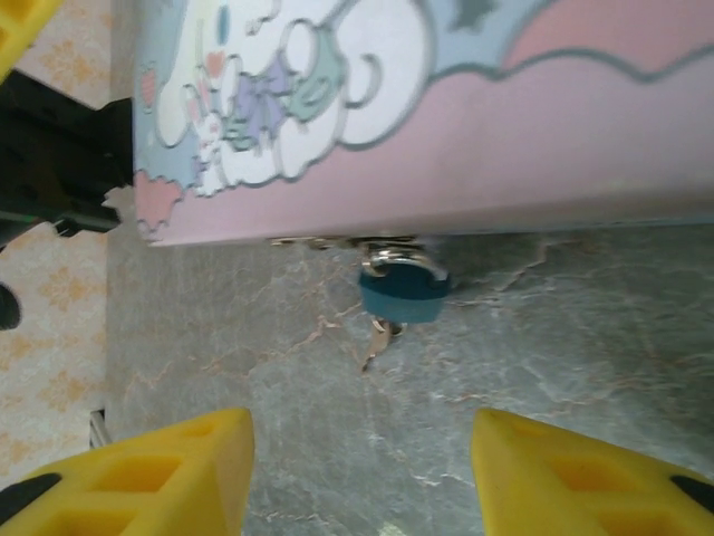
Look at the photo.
Point (560, 444) closer than point (600, 408)?
yes
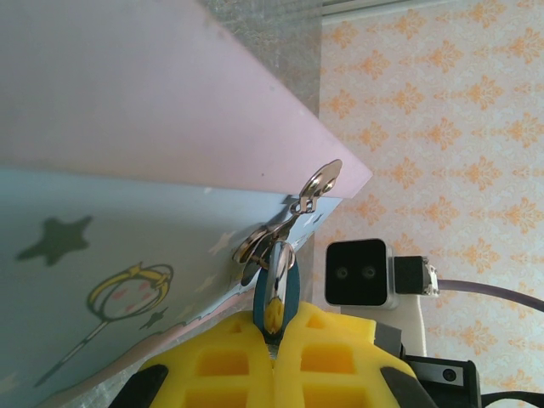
Point (282, 344) closer than point (359, 122)?
yes
